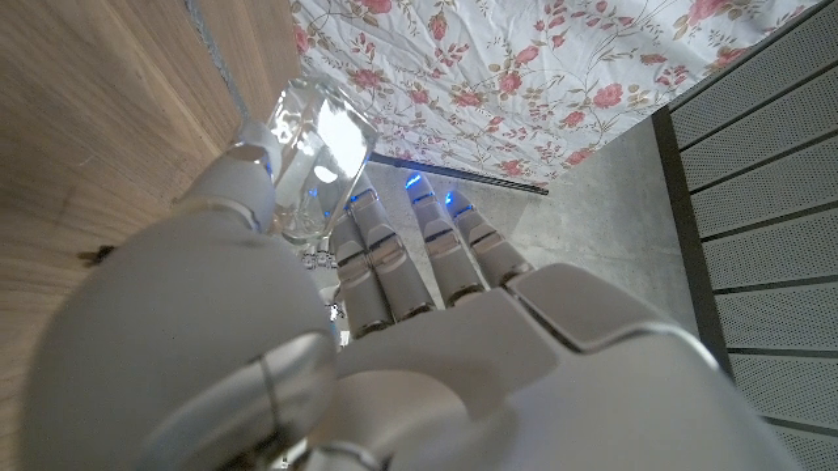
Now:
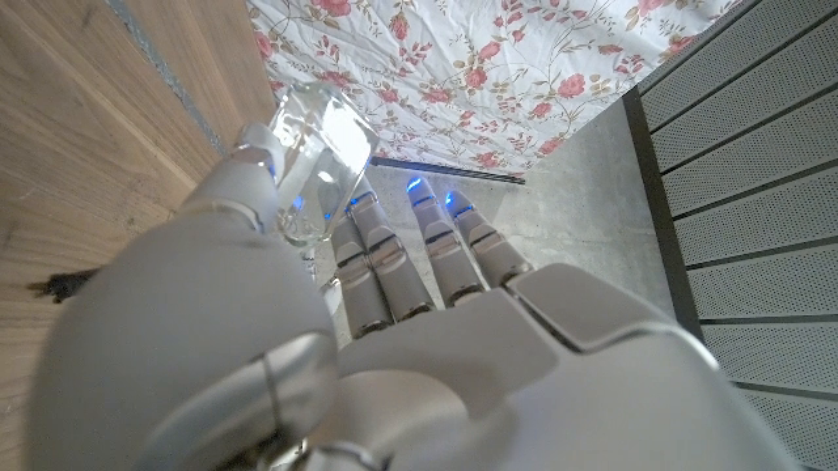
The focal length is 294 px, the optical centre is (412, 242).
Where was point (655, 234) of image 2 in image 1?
[681, 255]
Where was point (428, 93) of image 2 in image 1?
[459, 96]
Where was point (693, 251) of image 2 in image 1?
[722, 275]
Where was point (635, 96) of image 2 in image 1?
[666, 113]
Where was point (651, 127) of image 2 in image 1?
[680, 145]
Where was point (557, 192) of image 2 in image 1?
[579, 206]
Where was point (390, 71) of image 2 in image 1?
[424, 71]
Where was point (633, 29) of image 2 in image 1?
[680, 38]
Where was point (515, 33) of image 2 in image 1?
[555, 38]
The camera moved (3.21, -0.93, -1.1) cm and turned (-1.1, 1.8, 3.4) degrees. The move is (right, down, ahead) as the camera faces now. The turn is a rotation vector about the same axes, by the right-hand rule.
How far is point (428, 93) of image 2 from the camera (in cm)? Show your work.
Match in image 1: (459, 96)
Lens distortion: small, but non-square pixels can throw off triangulation
Depth by eye ~ 69.7 cm
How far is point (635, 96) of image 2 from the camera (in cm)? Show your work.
Match in image 1: (666, 113)
Lens distortion: small, but non-square pixels can throw off triangulation
Depth by eye ~ 144.3 cm
